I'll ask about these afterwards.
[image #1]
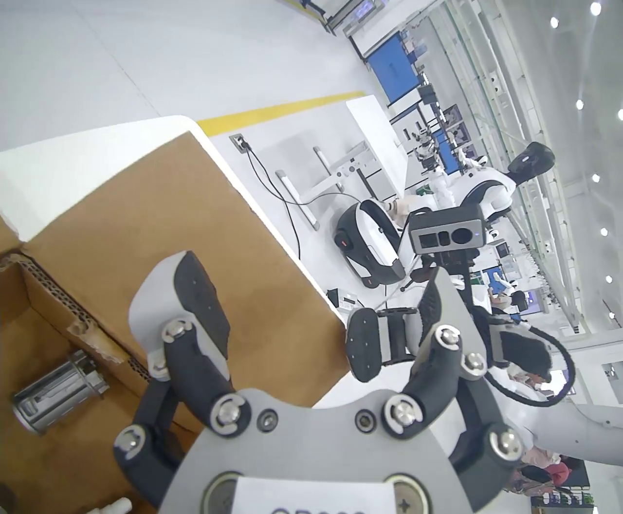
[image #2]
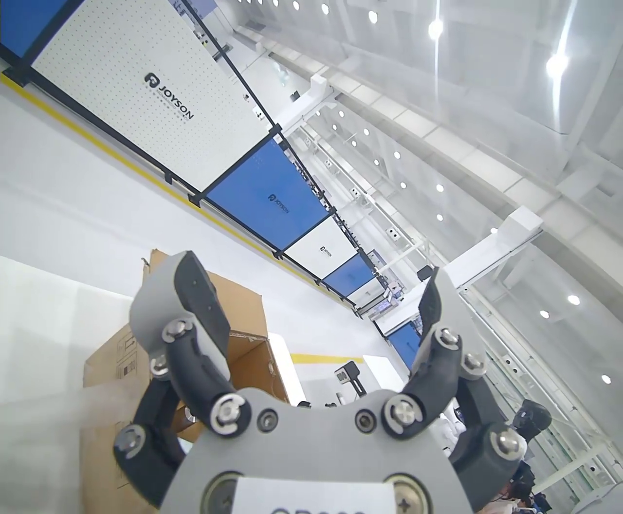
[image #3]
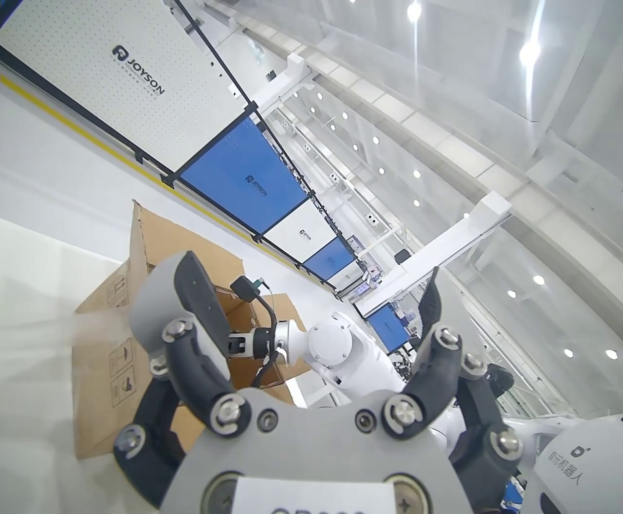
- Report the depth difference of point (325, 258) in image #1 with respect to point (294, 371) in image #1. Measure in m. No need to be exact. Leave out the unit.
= 1.5
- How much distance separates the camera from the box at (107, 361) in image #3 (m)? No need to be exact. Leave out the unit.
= 0.3
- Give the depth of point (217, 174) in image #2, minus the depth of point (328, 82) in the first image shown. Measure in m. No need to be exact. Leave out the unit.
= -0.7
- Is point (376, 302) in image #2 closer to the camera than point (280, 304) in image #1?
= nope
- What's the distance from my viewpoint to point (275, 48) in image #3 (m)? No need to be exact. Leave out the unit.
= 6.6
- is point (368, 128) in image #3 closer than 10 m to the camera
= yep
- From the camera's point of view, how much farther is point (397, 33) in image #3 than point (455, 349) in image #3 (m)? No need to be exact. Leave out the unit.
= 4.3
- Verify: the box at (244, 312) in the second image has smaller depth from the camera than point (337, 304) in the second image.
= yep
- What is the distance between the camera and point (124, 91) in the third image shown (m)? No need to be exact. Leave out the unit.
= 1.7
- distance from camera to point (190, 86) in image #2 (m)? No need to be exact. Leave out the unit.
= 1.8
